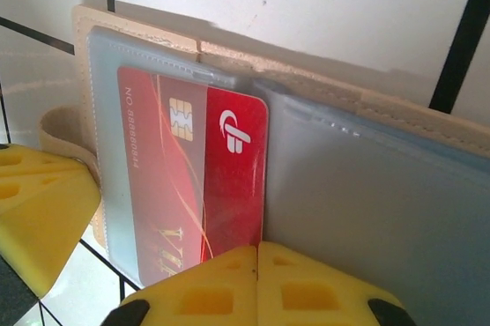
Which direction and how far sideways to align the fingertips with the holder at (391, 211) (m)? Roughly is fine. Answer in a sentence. The left/right displacement of the holder at (391, 211) relative to the tool tip is 0.03 m right.
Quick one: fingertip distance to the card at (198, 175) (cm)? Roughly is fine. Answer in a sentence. Measured from the fingertips, the card at (198, 175) is 3 cm away.
